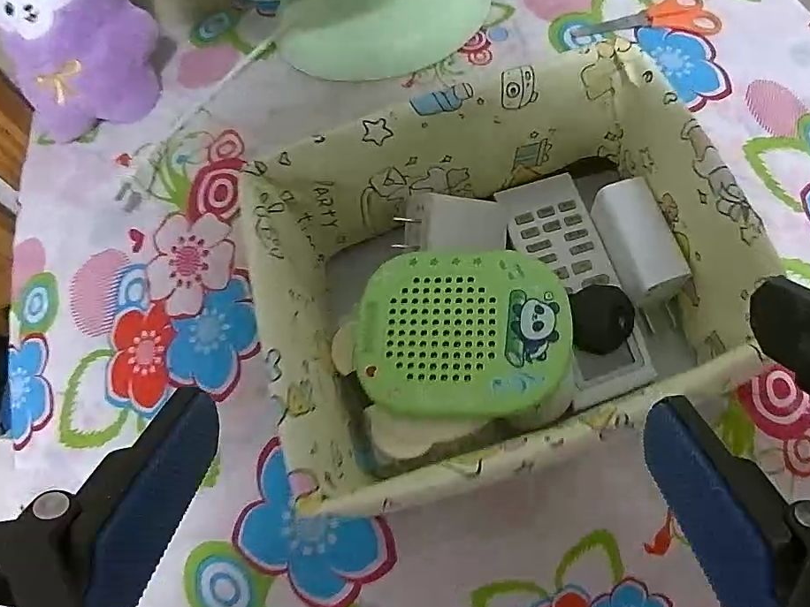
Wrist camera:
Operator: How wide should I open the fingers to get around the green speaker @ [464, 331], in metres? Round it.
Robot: Around 0.09 metres
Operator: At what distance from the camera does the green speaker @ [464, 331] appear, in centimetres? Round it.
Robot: Around 22 centimetres
